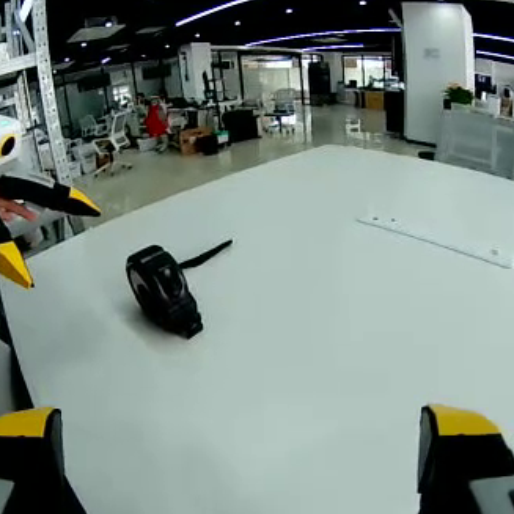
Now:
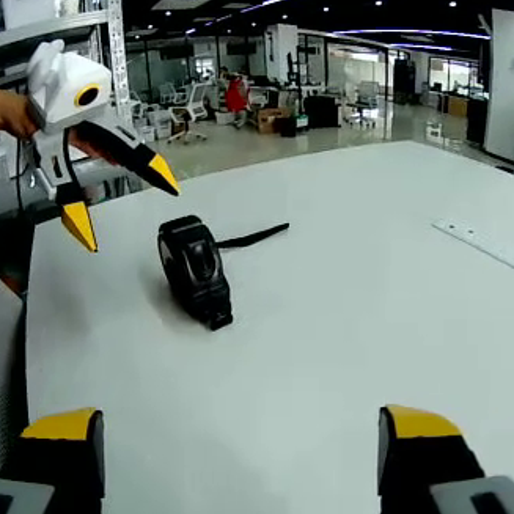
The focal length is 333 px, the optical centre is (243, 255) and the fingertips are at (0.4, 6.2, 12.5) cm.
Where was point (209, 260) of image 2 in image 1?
[176, 280]
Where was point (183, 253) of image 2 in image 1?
[154, 278]
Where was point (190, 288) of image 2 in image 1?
[165, 306]
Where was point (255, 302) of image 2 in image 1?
[216, 315]
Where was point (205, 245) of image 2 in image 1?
[171, 268]
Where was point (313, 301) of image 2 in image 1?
[266, 302]
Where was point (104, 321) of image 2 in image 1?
[92, 348]
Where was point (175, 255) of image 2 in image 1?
[147, 281]
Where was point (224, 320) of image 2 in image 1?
[197, 328]
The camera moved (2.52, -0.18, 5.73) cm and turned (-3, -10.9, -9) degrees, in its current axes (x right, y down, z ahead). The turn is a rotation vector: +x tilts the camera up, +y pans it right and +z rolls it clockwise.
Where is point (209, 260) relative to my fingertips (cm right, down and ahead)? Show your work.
Match in image 1: (176, 280)
Lens distortion: small
With the camera's turn undone = (176, 280) rotated by (3, 10.9, 9) degrees = (238, 257)
Parallax in x = 238 - 209 = 29 px
Pixels from centre = 238 - 243 = -5 px
Depth = (focal length * move right - pixels from centre * move ahead) / parallax = (333 * 2.52 - (-5) * 5.73) / 29 = (839.16 - (-28.65)) / 29 = 867.81 / 29 = 29.9 cm
Right of the camera = (x - centre x) * depth / focal length = (209 - 243) * 29.9 / 333 = -3.1 cm
Down from the camera = (y - centre y) * depth / focal length = (260 - 255) * 29.9 / 333 = 0.4 cm
Offset = (right, down, depth) - fingertips = (-3.1, 0.4, 29.9) - (0.4, 6.2, 12.5) = (-3.5, -5.8, 17.4) cm
If I closed now, would that point be between the fingertips? no
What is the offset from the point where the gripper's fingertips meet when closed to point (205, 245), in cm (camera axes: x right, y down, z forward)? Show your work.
Match in image 1: (171, 268)
Lens distortion: small
With the camera's turn undone = (171, 268) rotated by (3, 10.9, 9) degrees = (235, 244)
Parallax in x = 235 - 205 = 30 px
Pixels from centre = 235 - 243 = -8 px
Depth = (focal length * move right - pixels from centre * move ahead) / parallax = (333 * 2.52 - (-8) * 5.73) / 30 = (839.16 - (-45.84)) / 30 = 885 / 30 = 29.5 cm
Right of the camera = (x - centre x) * depth / focal length = (205 - 243) * 29.5 / 333 = -3.4 cm
Down from the camera = (y - centre y) * depth / focal length = (245 - 255) * 29.5 / 333 = -0.9 cm
Offset = (right, down, depth) - fingertips = (-3.4, -0.9, 29.5) - (0.4, 6.2, 12.5) = (-3.8, -7.1, 17.0) cm
If I closed now, would that point be between the fingertips? no
